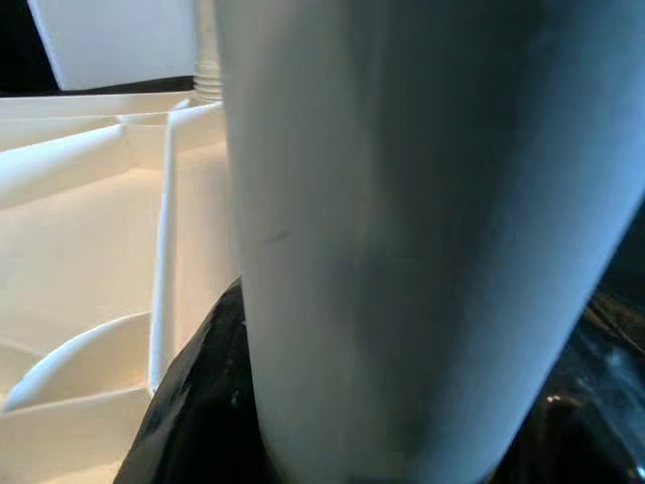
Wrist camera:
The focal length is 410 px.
> I'm wondering how far the surface at (x=262, y=459) is from the surface at (x=388, y=70). Use centimeters. Leave out the unit.
5.7
> Calculate the distance from the surface at (x=229, y=334) to the surface at (x=299, y=107). Use centimeters. Leave out the unit.
3.7
> Tell me the distance between the surface at (x=61, y=203) and the surface at (x=84, y=189). Use centimeters. Leave out the unit.
1.6
> is the surface at (x=84, y=189) nearer to camera compared to the surface at (x=299, y=107)
Return a boolean.
false
